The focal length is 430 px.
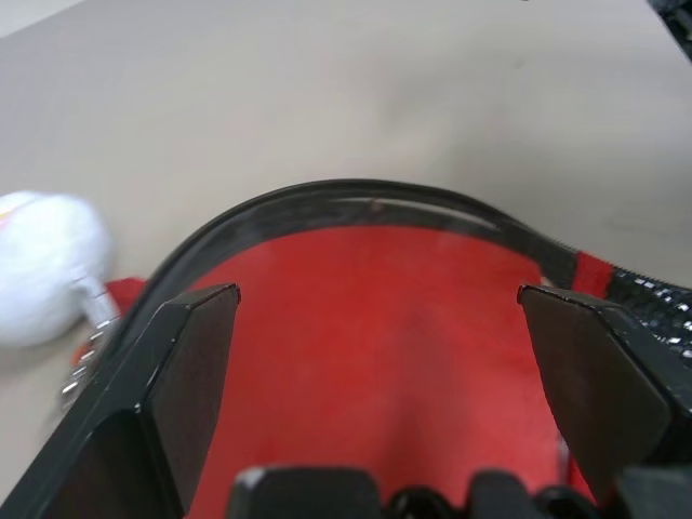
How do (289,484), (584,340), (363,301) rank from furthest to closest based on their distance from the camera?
(363,301), (584,340), (289,484)

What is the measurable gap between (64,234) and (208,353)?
139 mm

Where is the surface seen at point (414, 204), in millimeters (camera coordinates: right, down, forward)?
(31, -26, 193)

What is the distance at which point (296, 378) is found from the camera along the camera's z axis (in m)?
0.127

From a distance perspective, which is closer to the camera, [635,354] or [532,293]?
[635,354]

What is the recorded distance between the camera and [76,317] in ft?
0.604

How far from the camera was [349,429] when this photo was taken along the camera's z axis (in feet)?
0.384

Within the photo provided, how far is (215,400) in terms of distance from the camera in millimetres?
85

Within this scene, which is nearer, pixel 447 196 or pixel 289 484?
pixel 289 484

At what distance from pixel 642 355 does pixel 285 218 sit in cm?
15.6

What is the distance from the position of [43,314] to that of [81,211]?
0.161 ft

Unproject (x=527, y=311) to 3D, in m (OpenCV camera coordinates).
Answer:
(0.044, 0.012, 0.102)

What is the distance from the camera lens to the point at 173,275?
7.12 inches

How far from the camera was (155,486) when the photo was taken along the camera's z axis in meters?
0.064

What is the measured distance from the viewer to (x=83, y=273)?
7.13 inches

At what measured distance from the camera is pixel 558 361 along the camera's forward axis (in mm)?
86

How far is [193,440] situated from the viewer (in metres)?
0.071

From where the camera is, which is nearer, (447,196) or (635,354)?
(635,354)

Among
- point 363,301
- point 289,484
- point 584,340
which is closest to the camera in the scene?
point 289,484

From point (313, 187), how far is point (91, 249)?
0.105 metres

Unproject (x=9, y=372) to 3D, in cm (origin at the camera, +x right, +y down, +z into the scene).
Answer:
(-14.1, 4.6, 17.4)

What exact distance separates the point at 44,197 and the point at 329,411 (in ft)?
0.531

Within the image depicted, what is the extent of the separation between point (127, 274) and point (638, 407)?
209 millimetres
